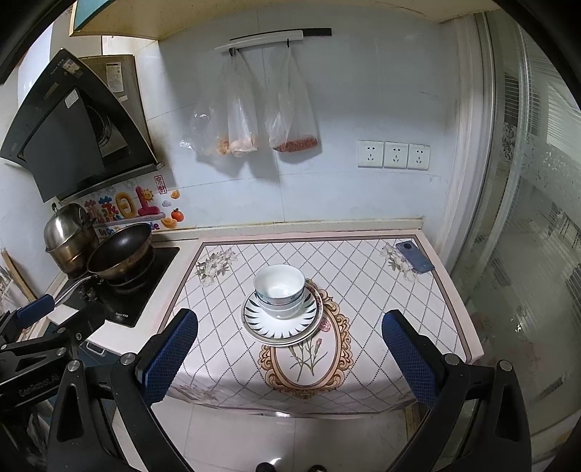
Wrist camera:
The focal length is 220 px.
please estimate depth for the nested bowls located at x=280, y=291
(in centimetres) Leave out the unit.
54.8
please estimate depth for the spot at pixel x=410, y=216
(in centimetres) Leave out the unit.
78.0
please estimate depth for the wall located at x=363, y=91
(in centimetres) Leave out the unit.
52.0
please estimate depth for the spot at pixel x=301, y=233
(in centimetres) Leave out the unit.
84.1
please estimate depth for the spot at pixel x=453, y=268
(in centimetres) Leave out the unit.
68.7
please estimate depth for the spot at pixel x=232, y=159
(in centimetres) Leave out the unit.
69.2
